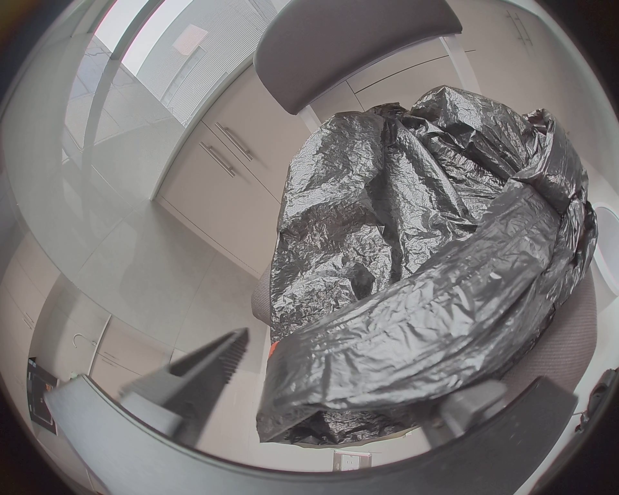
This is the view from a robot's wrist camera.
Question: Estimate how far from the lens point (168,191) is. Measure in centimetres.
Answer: around 50.2 cm

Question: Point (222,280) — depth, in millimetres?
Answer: around 691 mm

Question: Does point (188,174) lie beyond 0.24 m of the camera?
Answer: yes

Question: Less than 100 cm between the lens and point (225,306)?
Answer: yes

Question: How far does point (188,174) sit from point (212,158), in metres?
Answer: around 0.119 m

